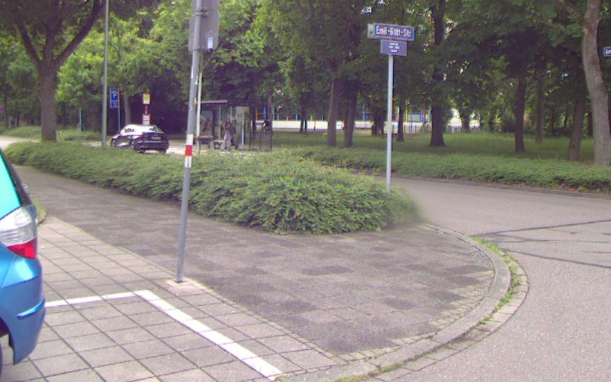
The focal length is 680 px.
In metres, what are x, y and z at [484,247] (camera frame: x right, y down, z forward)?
(2.12, 0.64, 8.63)

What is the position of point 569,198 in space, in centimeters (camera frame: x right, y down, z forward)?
(523, 11, 1437)

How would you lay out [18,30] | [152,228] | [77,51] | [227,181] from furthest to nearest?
[77,51]
[18,30]
[227,181]
[152,228]

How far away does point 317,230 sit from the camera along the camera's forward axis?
30.5 ft

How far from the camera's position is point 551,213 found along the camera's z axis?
39.4 ft

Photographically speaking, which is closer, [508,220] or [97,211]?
[97,211]

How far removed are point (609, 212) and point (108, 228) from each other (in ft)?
28.0

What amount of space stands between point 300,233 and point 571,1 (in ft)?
53.2

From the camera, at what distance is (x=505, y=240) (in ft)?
30.9

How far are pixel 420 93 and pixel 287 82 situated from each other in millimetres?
7391

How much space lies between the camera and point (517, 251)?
869 cm

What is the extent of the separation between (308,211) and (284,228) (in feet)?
1.96

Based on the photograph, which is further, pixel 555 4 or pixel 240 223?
pixel 555 4

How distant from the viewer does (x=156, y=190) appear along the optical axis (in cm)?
1234

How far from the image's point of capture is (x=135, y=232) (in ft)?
28.1

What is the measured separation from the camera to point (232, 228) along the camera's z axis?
913 cm

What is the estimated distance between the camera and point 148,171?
12599mm

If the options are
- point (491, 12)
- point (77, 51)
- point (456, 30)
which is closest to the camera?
point (491, 12)

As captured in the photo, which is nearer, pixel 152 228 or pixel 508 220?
pixel 152 228

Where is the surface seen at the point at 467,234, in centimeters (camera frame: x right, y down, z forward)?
(215, 54, 959)

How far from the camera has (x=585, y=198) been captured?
14.7 meters

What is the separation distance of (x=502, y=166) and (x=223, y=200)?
35.1 feet

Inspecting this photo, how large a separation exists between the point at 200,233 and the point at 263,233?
2.67 feet
